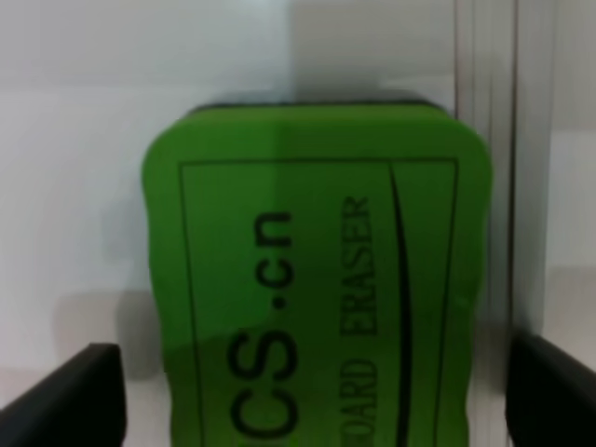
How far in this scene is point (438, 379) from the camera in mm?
116

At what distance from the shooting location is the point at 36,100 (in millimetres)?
120

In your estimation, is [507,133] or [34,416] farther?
[507,133]

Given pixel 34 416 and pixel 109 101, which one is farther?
pixel 109 101

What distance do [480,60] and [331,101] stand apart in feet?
0.101

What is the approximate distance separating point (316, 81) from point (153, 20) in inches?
1.34

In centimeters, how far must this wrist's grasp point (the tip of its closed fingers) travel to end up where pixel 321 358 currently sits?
0.7

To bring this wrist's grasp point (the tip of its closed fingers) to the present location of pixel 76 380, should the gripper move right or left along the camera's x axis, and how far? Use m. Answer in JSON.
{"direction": "left", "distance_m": 0.040}

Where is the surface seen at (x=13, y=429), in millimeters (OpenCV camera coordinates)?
(-41, 29, 81)

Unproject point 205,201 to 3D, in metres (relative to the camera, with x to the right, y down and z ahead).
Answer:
(-0.017, -0.004, 0.104)

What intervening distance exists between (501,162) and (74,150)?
91 mm

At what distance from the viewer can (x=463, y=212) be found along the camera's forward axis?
0.104 m

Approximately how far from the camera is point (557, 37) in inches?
4.48

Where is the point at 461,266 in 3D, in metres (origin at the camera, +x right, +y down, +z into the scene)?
(0.030, 0.008, 0.108)

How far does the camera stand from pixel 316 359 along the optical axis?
0.114 m

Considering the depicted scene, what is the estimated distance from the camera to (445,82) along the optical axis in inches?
4.54

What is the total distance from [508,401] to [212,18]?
0.326 ft

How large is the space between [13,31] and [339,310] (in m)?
0.086

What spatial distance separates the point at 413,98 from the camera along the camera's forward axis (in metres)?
0.116

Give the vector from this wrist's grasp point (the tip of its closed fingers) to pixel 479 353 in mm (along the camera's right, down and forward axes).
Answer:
(37, -2, 5)

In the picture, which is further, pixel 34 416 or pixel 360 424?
pixel 360 424

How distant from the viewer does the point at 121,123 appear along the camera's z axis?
0.121 metres

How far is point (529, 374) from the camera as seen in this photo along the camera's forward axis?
0.362ft
